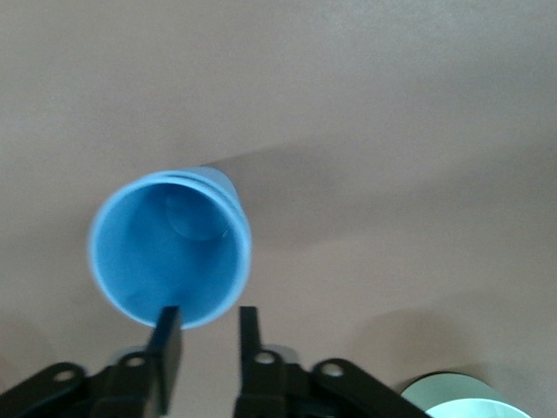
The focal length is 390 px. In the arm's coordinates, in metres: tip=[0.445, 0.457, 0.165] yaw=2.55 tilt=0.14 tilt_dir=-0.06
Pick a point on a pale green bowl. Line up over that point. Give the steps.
Pale green bowl: at (462, 405)
Going straight down, the gripper lands at: (223, 281)
Gap right in the image: about 0.174 m
Gap up in the image: about -0.140 m
Image right, in the arm's axes = (cos(yaw), sin(yaw)) = (cos(2.55), sin(2.55)) = (-0.830, 0.558)
Image up, in the arm's axes = (-sin(yaw), cos(yaw)) = (-0.558, -0.830)
Move = gap right * image right + gap up * image up = 0.174 * (-0.830, 0.558) + (-0.140) * (-0.558, -0.830) = (-0.066, 0.213) m
New position = tip + move = (0.445, 0.457) + (-0.066, 0.213) = (0.379, 0.670) m
Distance to move = sqrt((-0.066)^2 + 0.213^2) = 0.223 m
Already lined up (within 0.02 m)? 0.223 >= 0.02, so no
